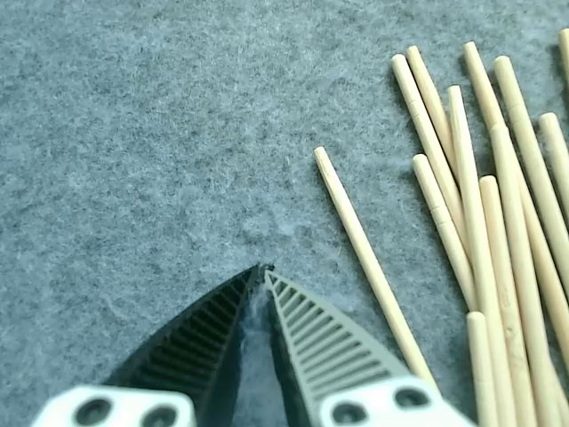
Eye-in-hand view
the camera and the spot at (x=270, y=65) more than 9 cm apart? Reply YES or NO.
YES
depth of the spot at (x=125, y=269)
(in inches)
5.9 in
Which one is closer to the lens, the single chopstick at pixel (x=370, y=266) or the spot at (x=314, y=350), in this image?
the spot at (x=314, y=350)
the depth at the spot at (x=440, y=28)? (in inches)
6.2 in
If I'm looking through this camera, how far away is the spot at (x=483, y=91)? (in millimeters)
148 mm
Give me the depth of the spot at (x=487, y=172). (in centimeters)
14.5 cm
